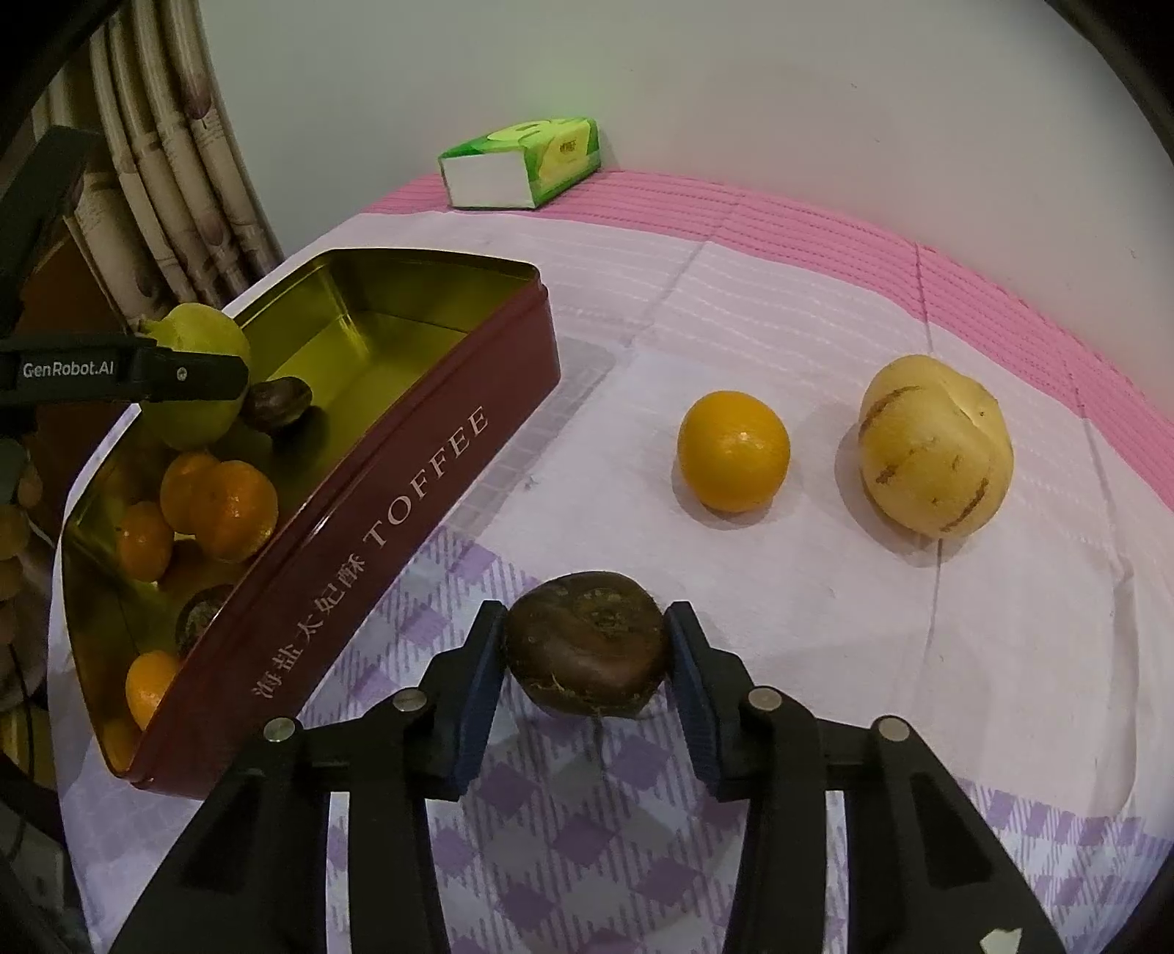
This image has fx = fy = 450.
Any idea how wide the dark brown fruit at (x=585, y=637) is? 3.9 cm
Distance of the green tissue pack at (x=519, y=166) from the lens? 28.9 cm
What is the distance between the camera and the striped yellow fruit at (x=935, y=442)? 10.0 cm
